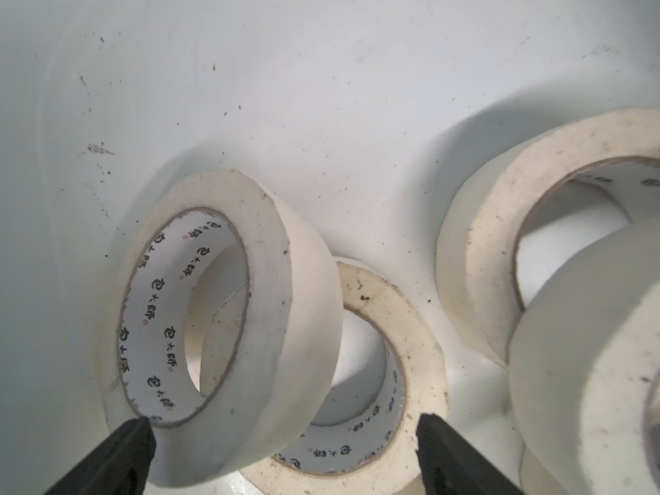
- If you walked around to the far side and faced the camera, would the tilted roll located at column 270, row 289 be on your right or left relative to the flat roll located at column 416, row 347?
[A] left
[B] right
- B
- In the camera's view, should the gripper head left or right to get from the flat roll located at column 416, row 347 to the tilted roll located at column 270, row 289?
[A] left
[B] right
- A
